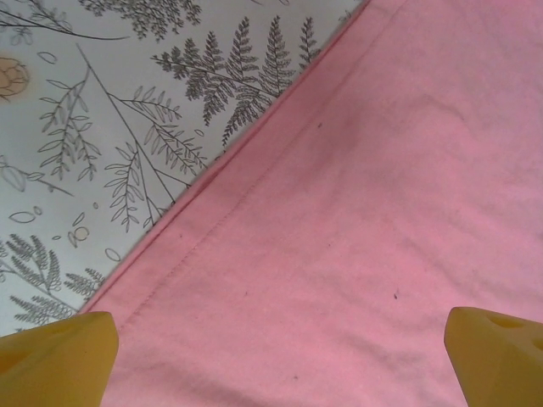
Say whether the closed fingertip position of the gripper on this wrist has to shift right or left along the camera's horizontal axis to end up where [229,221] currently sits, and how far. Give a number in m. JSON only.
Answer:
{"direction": "left", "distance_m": 0.025}

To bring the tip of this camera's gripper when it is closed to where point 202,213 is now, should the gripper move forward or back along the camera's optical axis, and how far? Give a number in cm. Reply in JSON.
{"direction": "forward", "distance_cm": 7.3}

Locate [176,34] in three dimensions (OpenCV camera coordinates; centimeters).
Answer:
(-4.8, -8.4, 16.2)

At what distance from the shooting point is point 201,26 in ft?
0.54

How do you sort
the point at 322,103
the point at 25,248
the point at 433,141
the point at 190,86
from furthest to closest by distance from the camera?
1. the point at 433,141
2. the point at 322,103
3. the point at 190,86
4. the point at 25,248

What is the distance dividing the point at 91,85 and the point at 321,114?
4.63 inches

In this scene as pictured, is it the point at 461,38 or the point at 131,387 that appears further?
the point at 461,38

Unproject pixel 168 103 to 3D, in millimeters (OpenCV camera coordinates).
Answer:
(-52, -49, 161)

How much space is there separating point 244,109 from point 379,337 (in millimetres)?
158

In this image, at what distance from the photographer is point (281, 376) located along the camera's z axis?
18.2 centimetres

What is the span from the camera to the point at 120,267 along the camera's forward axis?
154mm

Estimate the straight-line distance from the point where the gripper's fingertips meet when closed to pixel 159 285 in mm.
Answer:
88

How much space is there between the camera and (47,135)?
0.14 meters

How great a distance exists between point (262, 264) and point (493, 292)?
0.18 metres

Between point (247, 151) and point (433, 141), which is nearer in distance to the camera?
point (247, 151)

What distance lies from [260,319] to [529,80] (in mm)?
263

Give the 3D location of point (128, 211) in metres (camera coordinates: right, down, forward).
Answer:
(-0.069, 0.004, 0.155)

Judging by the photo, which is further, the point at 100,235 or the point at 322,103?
the point at 322,103

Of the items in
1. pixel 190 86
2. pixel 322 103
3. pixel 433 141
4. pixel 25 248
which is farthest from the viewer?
pixel 433 141

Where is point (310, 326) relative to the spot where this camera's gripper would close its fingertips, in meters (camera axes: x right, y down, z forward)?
(0.019, 0.036, 0.094)

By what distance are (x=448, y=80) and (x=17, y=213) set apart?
25.7cm

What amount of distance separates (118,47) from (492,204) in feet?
0.84

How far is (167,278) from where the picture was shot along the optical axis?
0.16m

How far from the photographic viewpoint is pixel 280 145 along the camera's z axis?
0.592 feet

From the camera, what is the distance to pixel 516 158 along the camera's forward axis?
9.59 inches

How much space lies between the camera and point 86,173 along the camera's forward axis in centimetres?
14.9

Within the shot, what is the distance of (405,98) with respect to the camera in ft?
0.68
